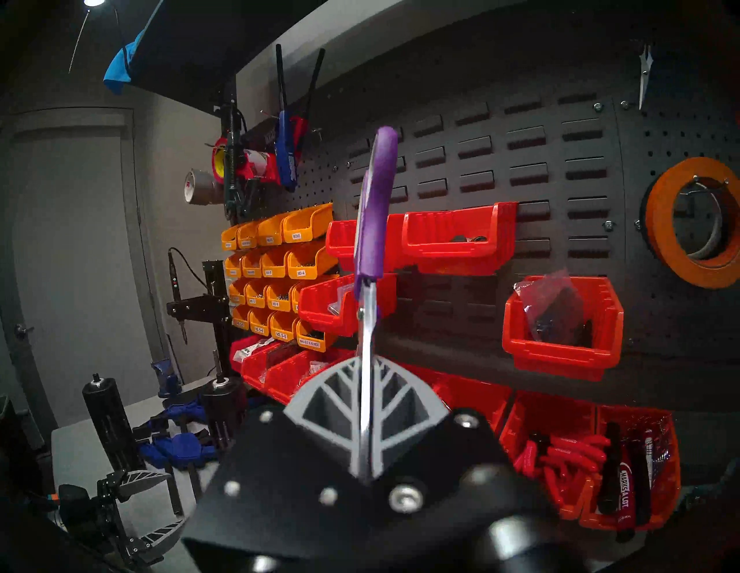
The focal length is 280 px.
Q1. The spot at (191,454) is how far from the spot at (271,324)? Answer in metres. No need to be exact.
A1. 0.32 m

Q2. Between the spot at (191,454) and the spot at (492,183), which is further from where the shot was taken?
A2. the spot at (191,454)

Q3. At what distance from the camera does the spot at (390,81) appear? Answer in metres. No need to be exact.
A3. 0.46 m

